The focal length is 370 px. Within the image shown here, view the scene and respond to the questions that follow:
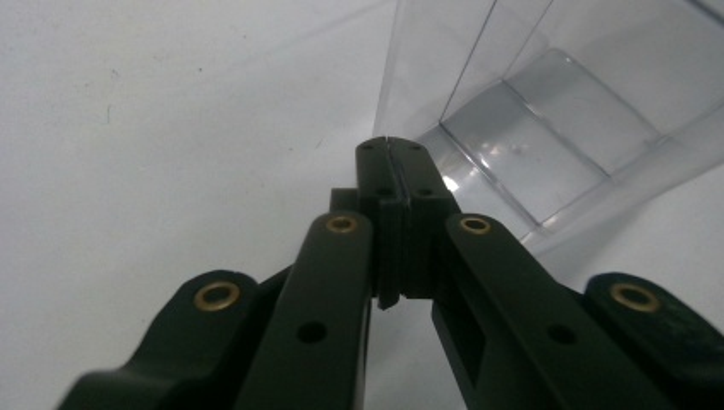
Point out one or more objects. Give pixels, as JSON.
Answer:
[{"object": "clear divided box", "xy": [545, 128]}]

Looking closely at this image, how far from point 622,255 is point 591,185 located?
0.095 feet

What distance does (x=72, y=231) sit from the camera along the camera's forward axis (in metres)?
0.12

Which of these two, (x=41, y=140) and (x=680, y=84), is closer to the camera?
(x=41, y=140)

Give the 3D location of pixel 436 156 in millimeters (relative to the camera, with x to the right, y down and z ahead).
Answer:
(29, -19, 146)

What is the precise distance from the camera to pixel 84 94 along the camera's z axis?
14.4 cm

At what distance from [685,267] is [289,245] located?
144mm

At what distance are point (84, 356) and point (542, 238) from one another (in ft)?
0.50

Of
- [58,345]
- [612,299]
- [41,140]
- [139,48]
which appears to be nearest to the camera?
[612,299]

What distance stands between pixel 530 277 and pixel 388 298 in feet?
0.11

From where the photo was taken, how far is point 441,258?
8.3cm

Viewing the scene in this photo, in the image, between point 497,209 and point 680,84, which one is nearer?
point 497,209

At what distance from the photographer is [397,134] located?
0.480ft

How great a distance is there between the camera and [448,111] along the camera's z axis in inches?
6.10

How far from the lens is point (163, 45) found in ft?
0.52

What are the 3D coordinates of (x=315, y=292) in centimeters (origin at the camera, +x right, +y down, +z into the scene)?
(-0.8, 1.5, 6.2)

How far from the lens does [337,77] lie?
157 millimetres

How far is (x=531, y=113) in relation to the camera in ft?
0.52
